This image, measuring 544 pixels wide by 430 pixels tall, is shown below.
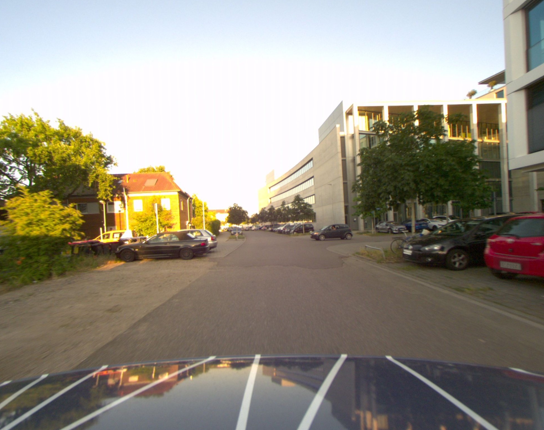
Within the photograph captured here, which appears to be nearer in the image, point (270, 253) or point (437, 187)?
point (437, 187)

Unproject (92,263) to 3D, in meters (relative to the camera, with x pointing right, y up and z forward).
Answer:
(-7.96, -2.14, 10.73)

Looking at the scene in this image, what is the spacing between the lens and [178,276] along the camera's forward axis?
8600 mm

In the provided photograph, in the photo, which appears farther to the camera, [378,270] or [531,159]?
[531,159]

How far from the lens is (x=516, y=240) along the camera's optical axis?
558 centimetres

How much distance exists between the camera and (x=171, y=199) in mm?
29315

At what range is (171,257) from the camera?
11595mm

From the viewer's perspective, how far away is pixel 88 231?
91.5 ft

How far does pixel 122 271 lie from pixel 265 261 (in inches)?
234

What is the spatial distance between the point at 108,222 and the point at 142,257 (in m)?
21.2

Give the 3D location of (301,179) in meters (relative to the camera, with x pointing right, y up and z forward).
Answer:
(6.27, 7.76, 57.12)

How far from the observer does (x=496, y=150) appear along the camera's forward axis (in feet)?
173

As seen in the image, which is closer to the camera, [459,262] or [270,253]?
[459,262]

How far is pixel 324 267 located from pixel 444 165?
5539mm

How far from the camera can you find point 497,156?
5250cm

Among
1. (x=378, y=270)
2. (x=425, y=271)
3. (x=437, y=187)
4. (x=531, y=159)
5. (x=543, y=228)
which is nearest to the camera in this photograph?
(x=543, y=228)

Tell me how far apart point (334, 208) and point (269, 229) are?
74.0ft

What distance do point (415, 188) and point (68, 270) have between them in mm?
13640

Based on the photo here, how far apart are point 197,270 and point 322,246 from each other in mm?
11812

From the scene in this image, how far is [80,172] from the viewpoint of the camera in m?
22.4

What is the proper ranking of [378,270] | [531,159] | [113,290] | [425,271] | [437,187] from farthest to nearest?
[531,159] > [437,187] > [378,270] > [425,271] > [113,290]

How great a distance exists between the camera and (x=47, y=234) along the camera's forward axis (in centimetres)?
852

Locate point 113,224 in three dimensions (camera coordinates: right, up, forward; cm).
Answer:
(-1834, -108, 2830)
